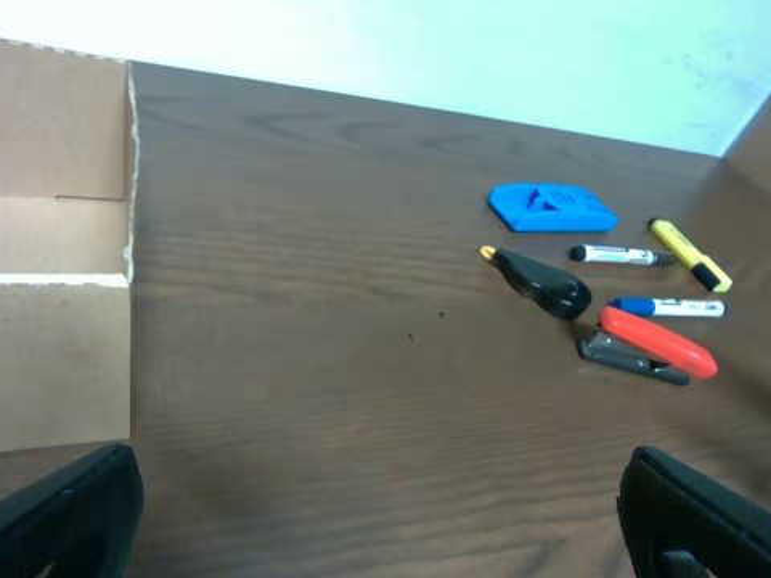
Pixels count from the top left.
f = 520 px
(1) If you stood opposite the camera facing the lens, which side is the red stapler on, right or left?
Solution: left
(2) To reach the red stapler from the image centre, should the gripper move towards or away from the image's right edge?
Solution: towards
